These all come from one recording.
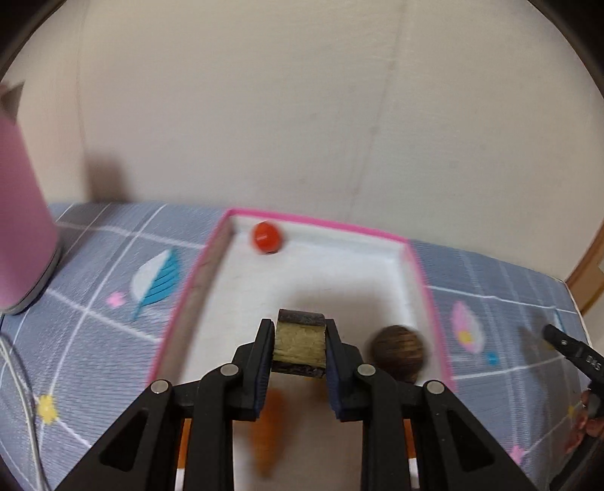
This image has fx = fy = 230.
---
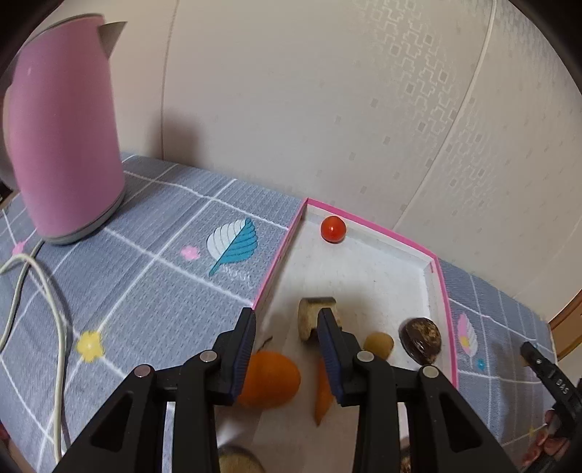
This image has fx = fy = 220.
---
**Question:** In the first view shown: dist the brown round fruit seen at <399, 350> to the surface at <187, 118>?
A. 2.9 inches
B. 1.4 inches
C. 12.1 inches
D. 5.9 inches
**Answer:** C

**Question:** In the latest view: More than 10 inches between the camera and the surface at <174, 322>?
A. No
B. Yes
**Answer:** A

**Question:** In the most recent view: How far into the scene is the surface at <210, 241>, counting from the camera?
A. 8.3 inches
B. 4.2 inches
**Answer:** A

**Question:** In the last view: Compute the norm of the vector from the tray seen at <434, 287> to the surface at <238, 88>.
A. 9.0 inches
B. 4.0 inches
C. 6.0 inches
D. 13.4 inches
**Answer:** D

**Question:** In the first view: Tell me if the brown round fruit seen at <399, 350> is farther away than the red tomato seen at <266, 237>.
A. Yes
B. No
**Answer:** B

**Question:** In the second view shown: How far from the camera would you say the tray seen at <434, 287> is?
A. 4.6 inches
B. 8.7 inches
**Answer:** B

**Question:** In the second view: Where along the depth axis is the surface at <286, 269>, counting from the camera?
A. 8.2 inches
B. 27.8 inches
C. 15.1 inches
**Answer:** A

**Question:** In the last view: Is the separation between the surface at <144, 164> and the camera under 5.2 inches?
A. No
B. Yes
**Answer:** A

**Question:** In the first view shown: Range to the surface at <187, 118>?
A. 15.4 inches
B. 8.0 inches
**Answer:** B

